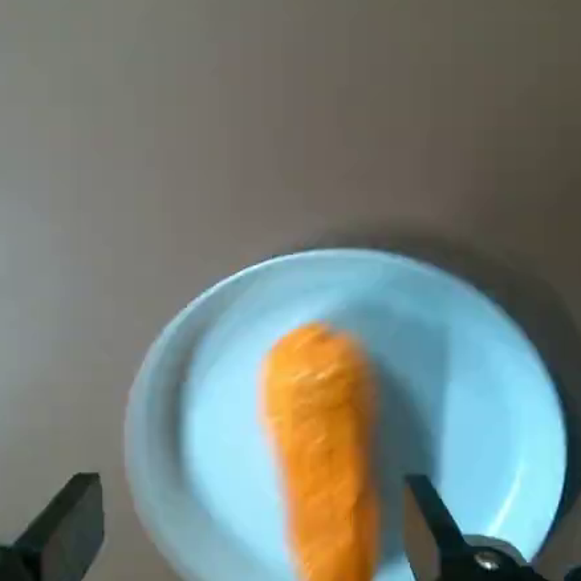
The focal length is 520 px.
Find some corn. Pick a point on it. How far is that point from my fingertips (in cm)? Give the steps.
Where the fingertips would meet: at (256, 479), depth ≈ 15.6 cm
Corn: at (325, 511), depth ≈ 20.9 cm
Ahead = object depth - fingertip depth = 20.9 - 15.6 = 5.3 cm
Right of the fingertips ≈ 2.5 cm
Down from the fingertips ≈ 3.2 cm
Straight-line distance = √(ahead² + right² + down²) = √(5.3² + 2.5² + 3.2²) = 6.7 cm
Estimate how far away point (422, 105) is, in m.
0.208
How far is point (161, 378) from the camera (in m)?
0.247
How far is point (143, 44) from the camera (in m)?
0.218
